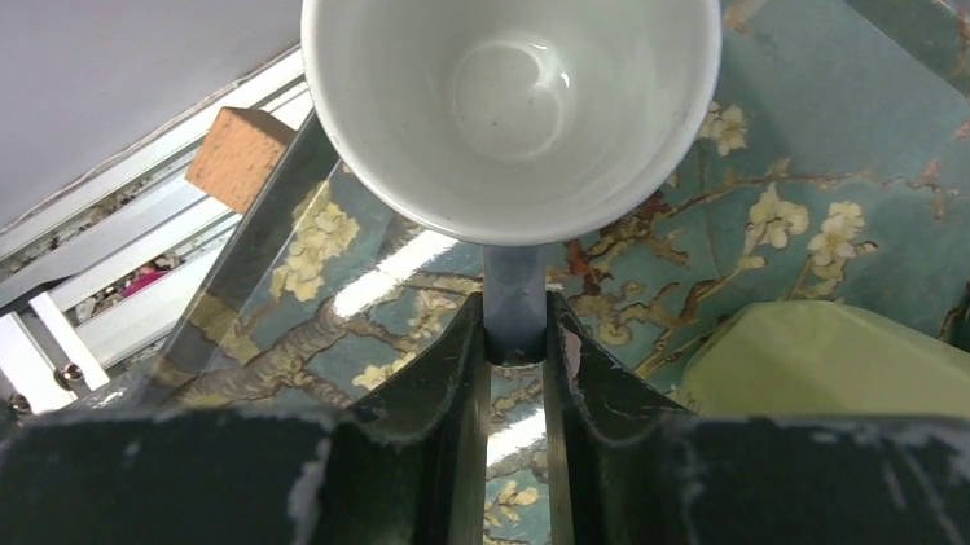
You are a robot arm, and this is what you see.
If the gripper drifted off the wooden block @ column 246, row 143 and ended up over the cream mug, which way did it drift, right or left?

right

If the robot grabbed the cream mug when it meant to grab the wooden block @ column 246, row 143, did it err to the left or right?

right

Treating the image as a 2D array with row 0 at the bottom, is the cream mug in a higher-numbered row than the wooden block @ column 246, row 143?

yes

After a quarter turn clockwise of the image, which of the cream mug or the wooden block @ column 246, row 143 lies closer to the left edge?

the wooden block

